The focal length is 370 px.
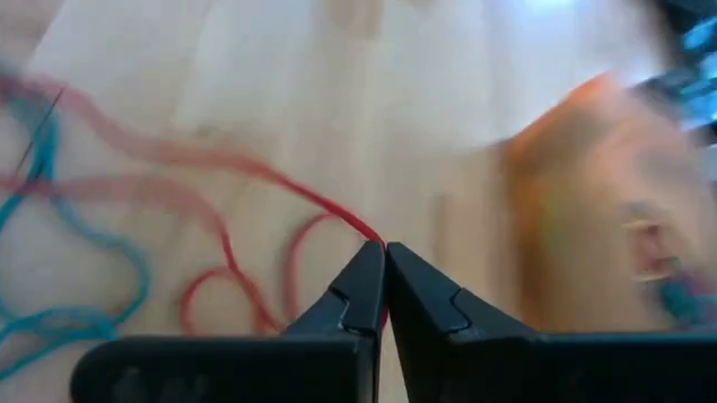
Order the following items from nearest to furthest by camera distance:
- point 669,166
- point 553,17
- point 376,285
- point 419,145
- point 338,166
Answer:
point 376,285 → point 338,166 → point 419,145 → point 669,166 → point 553,17

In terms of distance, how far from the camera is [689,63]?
19.04 inches

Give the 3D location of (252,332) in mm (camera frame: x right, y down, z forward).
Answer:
(-39, 48, 134)

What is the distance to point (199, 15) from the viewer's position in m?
0.160

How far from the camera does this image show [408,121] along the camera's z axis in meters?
0.207

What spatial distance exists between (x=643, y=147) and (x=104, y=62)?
1.047ft

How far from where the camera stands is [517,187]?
0.760 ft

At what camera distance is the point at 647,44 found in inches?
18.37

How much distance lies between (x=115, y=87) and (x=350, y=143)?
0.099m

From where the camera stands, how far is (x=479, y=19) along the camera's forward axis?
0.909ft

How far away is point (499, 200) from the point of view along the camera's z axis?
0.743 feet

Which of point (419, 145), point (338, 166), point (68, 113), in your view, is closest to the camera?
point (68, 113)

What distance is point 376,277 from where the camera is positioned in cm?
8.1

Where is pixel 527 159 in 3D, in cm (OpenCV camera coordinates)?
(10.6, -2.6, 22.9)

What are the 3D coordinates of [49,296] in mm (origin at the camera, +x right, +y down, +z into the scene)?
(-92, 28, 108)

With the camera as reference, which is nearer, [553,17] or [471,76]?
[471,76]

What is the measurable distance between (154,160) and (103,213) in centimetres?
2.5

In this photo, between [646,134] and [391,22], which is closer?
[391,22]

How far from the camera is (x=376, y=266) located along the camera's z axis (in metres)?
0.087

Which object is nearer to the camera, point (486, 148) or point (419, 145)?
point (419, 145)

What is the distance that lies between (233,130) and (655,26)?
0.624 meters

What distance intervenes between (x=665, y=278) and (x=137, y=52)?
282 millimetres

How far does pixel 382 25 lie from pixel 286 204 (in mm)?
133
